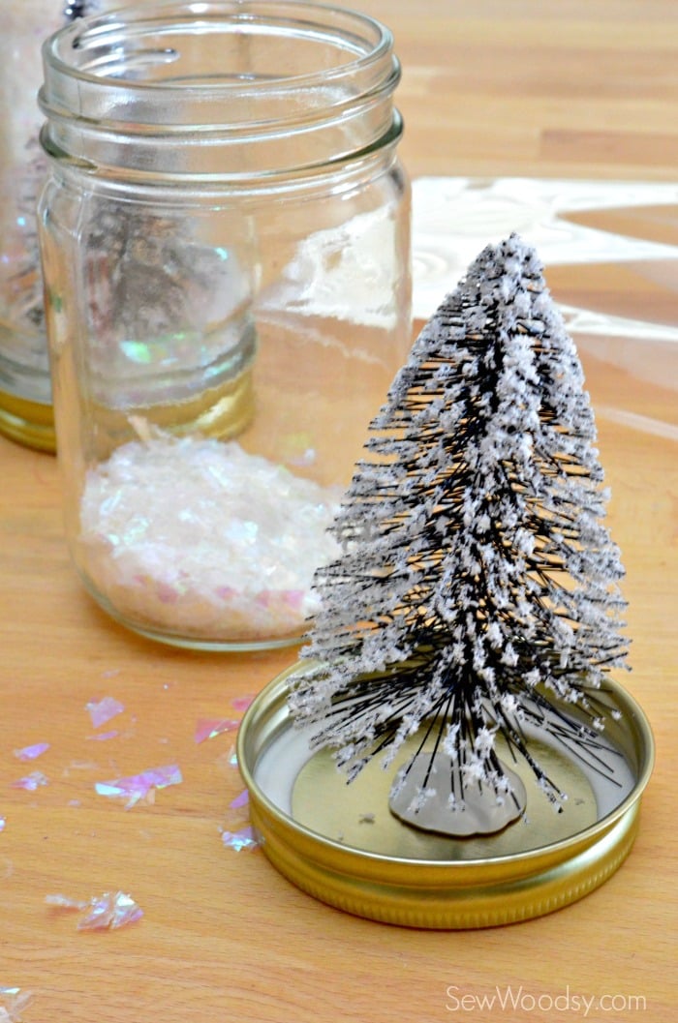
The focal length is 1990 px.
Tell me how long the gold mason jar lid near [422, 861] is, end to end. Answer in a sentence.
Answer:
The true length of the gold mason jar lid near [422, 861], not its pixel size, is 2.7 in.
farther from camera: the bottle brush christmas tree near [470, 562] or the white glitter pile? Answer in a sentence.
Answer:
Measured from the camera, the farther of the bottle brush christmas tree near [470, 562] and the white glitter pile is the white glitter pile.
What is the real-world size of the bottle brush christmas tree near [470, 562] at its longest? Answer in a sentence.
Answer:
The span of the bottle brush christmas tree near [470, 562] along its longest direction is 4.0 in.
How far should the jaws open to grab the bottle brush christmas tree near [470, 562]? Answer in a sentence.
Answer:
The true width of the bottle brush christmas tree near [470, 562] is 1.9 in.
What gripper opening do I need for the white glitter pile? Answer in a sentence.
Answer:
Width-wise, the white glitter pile comes in at 2.1 in.
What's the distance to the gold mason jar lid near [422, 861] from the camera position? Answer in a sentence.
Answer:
From the lens, the gold mason jar lid near [422, 861] is about 12.9 in away.
